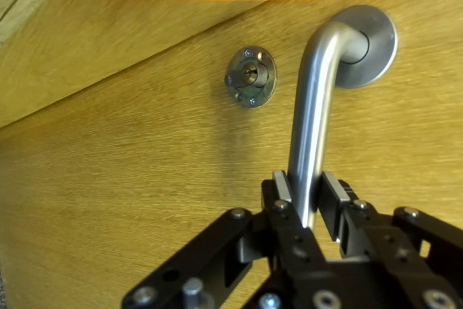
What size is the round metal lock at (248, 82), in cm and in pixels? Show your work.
Physical size ≈ 4.8 cm
Endpoints: (238, 103), (265, 50)
Apparent size = sqrt((265 - 238)^2 + (103 - 50)^2) = 59 px
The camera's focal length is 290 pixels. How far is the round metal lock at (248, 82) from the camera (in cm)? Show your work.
Depth = focal length * physical size / apparent size = 290 * 4.8 / 59 = 23.6 cm
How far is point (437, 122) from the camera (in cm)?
16.8
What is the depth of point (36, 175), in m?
0.557
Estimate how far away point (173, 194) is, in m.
0.319
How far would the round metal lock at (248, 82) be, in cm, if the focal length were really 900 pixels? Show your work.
Depth = focal length * physical size / apparent size = 900 * 4.8 / 59 = 73.2 cm
